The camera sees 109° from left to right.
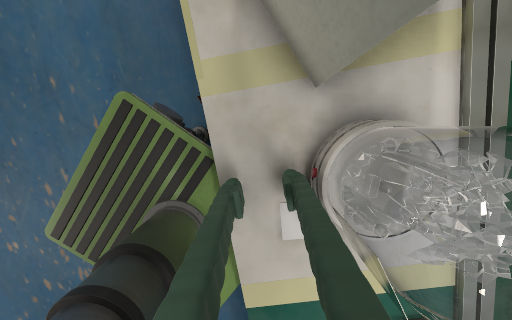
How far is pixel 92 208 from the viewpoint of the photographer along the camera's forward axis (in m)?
0.528

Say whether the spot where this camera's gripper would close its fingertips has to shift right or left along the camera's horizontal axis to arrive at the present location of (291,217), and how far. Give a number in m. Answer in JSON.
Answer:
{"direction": "right", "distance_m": 0.042}

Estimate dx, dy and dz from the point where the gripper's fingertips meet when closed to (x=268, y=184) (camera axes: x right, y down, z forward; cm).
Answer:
(0.9, -0.4, 2.6)

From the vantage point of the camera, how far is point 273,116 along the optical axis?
24.0cm

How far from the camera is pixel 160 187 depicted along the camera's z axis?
0.513 metres

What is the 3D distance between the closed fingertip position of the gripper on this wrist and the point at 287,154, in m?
0.060

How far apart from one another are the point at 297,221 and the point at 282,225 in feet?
0.073

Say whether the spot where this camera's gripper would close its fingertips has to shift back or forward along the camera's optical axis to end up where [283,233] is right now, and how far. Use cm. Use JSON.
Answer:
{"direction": "forward", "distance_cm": 3.5}

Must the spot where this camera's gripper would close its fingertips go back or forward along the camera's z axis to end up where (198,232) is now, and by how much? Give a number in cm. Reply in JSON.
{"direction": "back", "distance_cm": 10.4}

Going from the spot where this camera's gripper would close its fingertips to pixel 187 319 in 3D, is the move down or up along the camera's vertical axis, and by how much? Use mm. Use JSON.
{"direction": "down", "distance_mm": 20}

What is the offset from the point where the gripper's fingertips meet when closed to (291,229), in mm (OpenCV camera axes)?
(42, 62, 34)

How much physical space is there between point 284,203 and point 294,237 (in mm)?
54

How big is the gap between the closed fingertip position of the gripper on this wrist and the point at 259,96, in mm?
120

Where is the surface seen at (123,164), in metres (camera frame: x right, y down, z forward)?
(-0.364, 0.012, 0.504)

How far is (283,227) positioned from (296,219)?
0.022m

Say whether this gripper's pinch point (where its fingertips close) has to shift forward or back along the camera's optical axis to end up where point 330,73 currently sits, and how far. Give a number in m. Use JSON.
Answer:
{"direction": "back", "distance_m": 0.054}

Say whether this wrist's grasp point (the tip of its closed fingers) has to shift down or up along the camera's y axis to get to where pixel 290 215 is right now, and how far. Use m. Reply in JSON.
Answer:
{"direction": "down", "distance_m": 0.041}

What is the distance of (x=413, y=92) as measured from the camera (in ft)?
0.751

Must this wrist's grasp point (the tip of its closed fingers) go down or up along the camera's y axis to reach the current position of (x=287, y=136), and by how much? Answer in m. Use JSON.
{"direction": "up", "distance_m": 0.069}

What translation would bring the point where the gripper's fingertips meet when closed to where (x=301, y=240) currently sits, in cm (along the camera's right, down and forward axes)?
(5.8, 8.1, 4.0)
